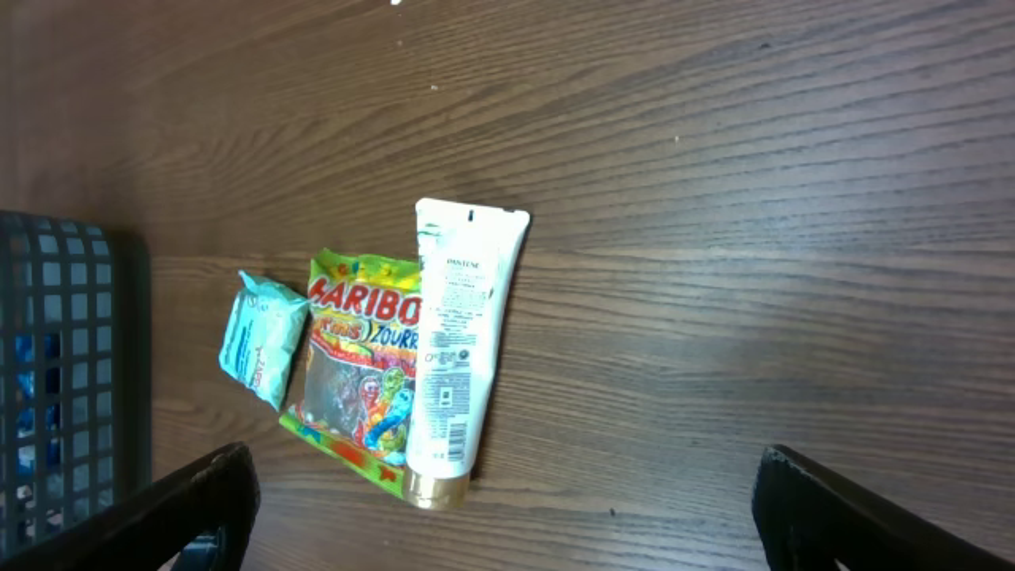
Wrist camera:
> Check the length of the teal packet at [270, 306]. (in centimeters) Leave out the unit.
10.2
> Can you see whether the white tube at [470, 237] or the teal packet at [270, 306] is farther from the camera?
teal packet
